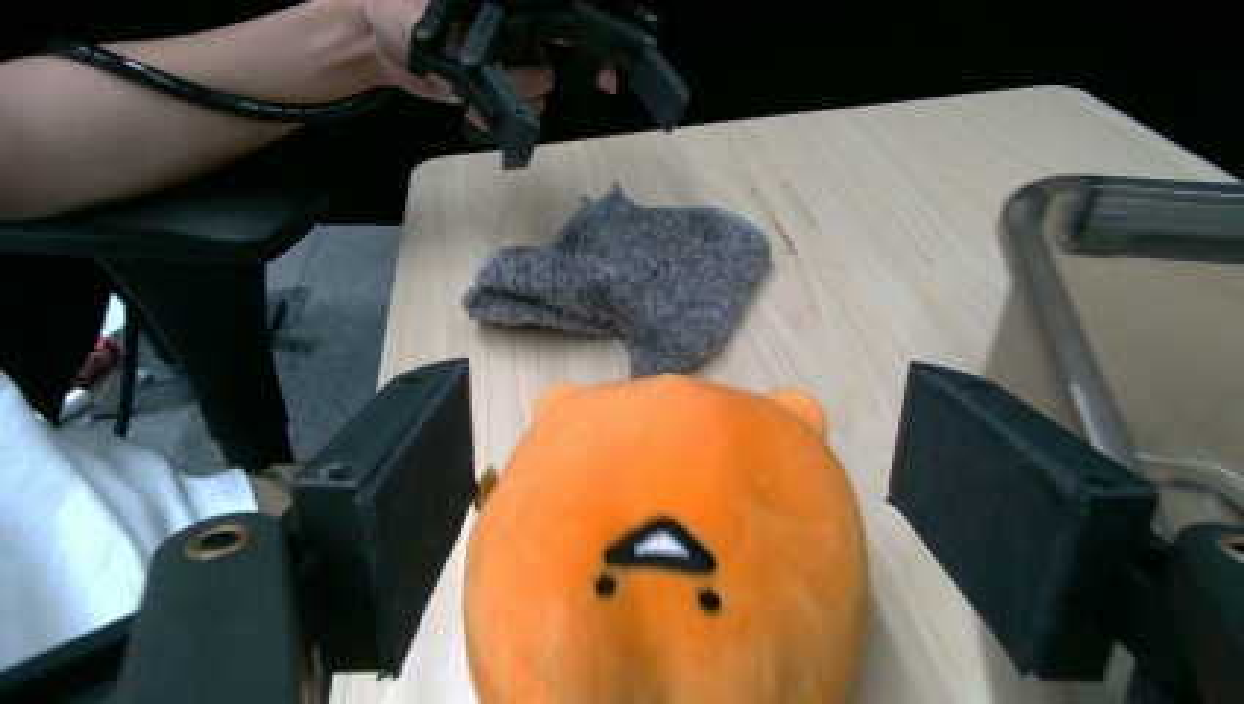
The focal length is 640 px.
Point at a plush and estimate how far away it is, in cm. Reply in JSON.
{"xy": [667, 564], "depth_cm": 16.2}
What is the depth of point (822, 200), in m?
0.465
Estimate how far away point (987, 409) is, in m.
0.082
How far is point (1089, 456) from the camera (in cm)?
7.1
